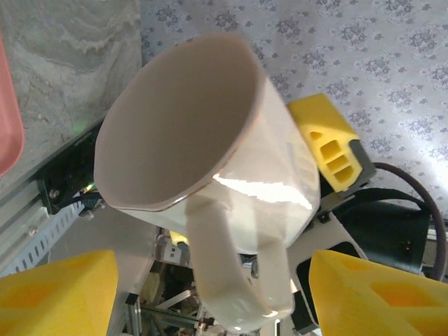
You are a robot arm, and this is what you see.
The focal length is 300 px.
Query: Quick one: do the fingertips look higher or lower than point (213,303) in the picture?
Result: The fingertips are higher in the picture.
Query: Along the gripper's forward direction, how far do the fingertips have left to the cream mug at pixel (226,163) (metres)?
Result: I'd say 0.014 metres.
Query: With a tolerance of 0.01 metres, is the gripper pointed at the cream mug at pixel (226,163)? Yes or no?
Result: No.
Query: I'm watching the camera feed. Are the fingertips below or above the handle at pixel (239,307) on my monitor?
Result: In the frame, the fingertips are above the handle at pixel (239,307).
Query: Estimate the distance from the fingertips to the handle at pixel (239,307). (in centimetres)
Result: I estimate 1.4 centimetres.
